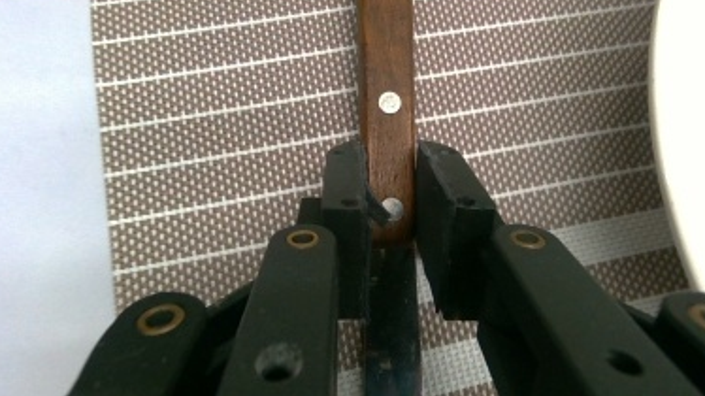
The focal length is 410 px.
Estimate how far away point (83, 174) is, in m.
0.111
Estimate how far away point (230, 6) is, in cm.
12.4
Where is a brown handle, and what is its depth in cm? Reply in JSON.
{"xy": [385, 123], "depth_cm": 9.8}
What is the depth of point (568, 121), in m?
0.120
